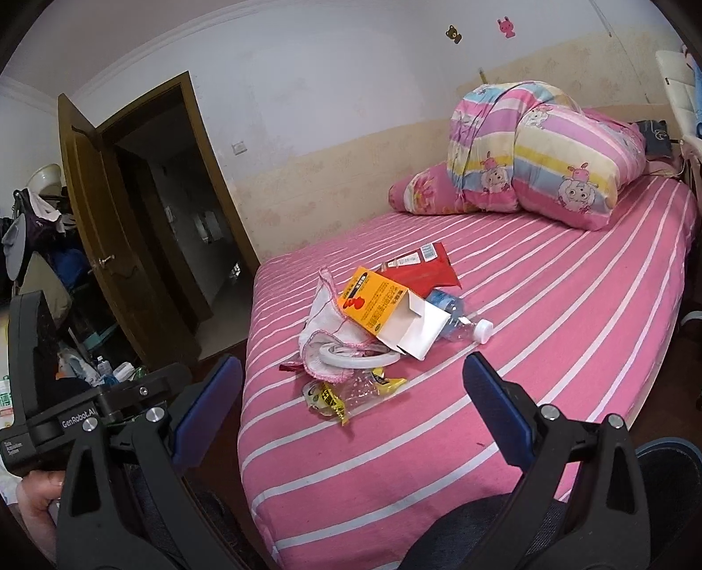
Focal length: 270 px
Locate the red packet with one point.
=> (421, 271)
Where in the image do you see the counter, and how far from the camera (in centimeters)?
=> I don't see the counter anywhere in the frame.
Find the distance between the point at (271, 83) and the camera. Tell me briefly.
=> The point at (271, 83) is at a depth of 146.9 cm.
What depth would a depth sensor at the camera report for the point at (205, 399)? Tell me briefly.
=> The distance between the lens and the point at (205, 399) is 8.2 cm.
